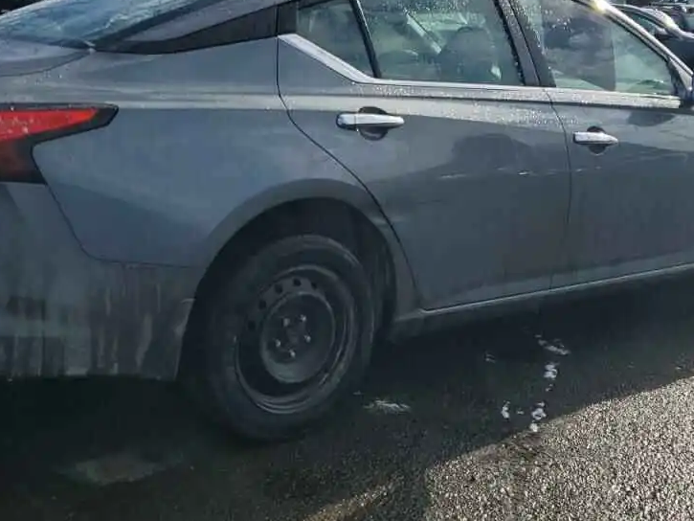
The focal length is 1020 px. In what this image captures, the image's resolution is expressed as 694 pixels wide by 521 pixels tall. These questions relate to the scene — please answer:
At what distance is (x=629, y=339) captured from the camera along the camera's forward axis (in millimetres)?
4723

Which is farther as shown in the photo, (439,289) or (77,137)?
(439,289)

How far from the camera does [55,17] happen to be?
3.67 meters

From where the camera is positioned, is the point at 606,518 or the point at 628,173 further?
the point at 628,173

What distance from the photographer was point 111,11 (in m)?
3.55

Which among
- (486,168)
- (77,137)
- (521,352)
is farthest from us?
(521,352)

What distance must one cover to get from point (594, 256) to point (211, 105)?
1.91m

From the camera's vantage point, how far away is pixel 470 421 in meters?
3.76

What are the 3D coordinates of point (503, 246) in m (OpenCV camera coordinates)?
(0.60, -0.05, 3.92)

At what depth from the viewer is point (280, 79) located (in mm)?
3344

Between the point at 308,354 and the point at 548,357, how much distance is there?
137 centimetres

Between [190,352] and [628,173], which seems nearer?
[190,352]

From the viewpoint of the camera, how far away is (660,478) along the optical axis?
3.39m

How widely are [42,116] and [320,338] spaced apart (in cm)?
121

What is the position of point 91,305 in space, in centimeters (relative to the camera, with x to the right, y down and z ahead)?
(-74, 13, 296)

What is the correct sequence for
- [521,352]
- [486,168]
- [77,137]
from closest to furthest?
[77,137]
[486,168]
[521,352]

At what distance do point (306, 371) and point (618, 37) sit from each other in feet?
7.07

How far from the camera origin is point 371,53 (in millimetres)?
3635

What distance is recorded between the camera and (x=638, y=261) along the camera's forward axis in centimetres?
450

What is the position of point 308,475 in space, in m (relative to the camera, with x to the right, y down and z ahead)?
(-0.12, 0.69, 3.31)

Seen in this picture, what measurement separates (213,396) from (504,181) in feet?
4.50

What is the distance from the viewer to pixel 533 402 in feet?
12.9

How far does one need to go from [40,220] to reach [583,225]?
7.39 ft
